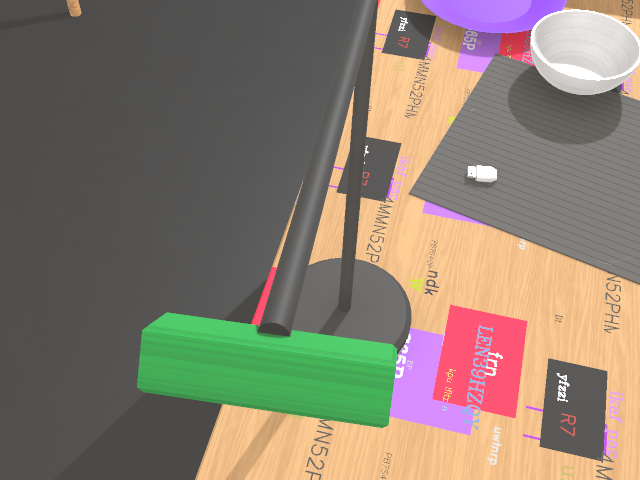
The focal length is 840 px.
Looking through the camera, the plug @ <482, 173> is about 34.9 in away.
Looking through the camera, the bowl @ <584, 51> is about 39.7 in away.
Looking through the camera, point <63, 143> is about 72.7 in away.
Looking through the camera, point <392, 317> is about 30.1 in away.
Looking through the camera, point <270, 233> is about 66.8 in away.
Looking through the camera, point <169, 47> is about 80.7 in away.
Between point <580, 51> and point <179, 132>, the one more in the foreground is point <580, 51>.
